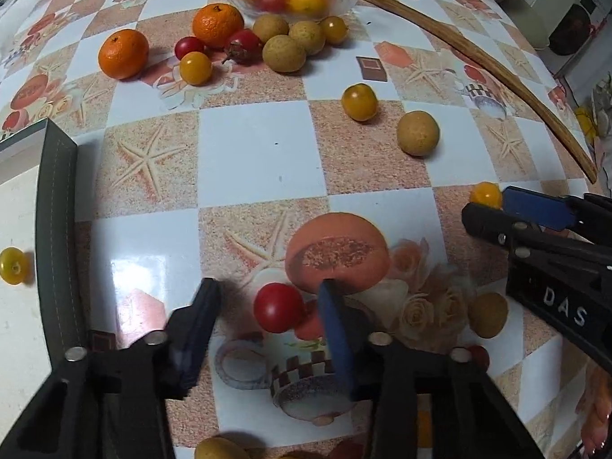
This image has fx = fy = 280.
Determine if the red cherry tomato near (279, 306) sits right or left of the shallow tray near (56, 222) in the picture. right
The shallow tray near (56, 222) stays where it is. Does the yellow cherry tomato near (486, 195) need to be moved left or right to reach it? left
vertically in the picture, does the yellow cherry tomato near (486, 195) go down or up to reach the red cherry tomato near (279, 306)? down
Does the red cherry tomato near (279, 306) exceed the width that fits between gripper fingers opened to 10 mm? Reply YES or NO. YES.
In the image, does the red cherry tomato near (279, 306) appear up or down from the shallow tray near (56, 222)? down
